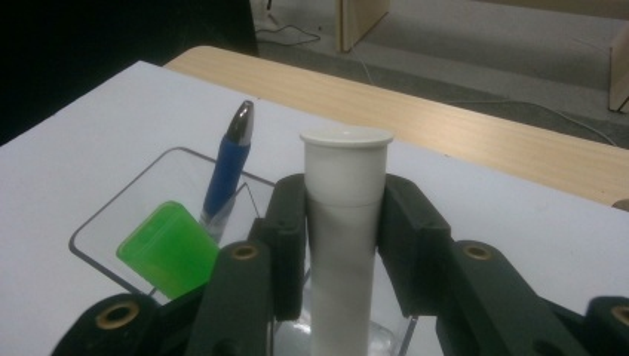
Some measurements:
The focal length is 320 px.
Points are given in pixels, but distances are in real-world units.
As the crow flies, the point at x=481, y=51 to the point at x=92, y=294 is 1898 millimeters.
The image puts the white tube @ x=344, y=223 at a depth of 77 millimeters.
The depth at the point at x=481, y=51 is 1648 millimeters.
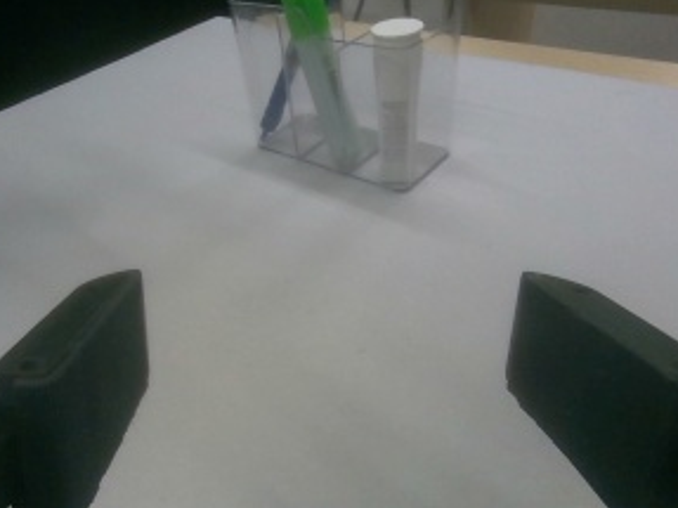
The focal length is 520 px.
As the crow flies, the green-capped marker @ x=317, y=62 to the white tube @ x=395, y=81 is 51 millimeters.
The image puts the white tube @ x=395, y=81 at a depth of 271 millimeters.
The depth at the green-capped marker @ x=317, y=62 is 294 millimeters.
